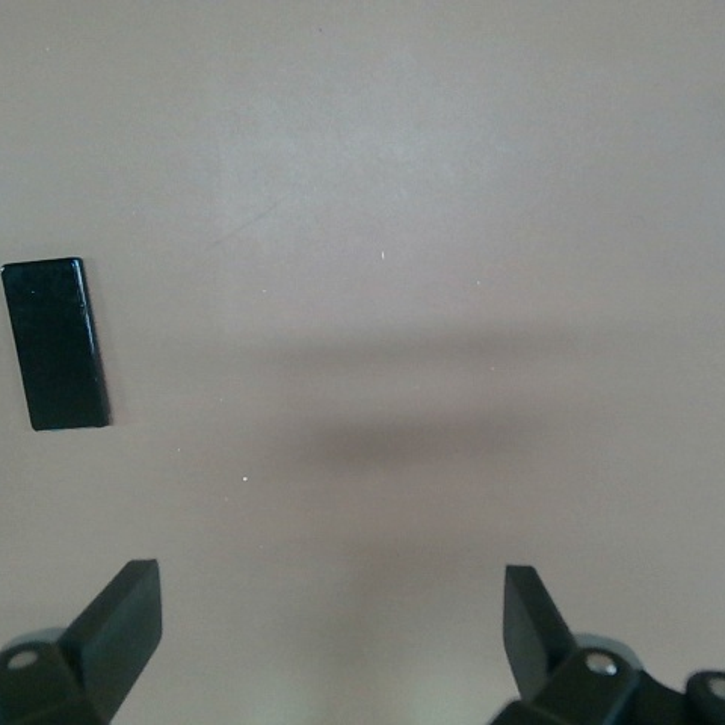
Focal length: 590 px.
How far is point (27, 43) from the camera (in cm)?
49.0
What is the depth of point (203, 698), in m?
0.617
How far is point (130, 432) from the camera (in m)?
0.558
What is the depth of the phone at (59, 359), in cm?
54.5
